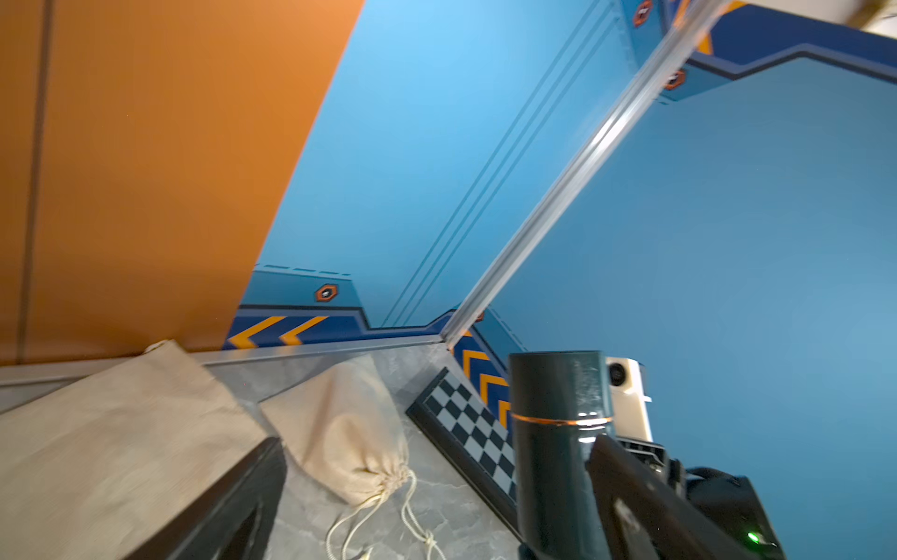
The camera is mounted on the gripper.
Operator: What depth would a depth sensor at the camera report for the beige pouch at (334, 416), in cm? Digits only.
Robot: 44.8
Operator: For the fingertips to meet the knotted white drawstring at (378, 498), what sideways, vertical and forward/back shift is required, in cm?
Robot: left: 8.0, down: 35.1, forward: 18.6
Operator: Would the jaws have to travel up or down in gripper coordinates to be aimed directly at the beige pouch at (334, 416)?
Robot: down
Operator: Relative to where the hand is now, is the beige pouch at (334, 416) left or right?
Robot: left
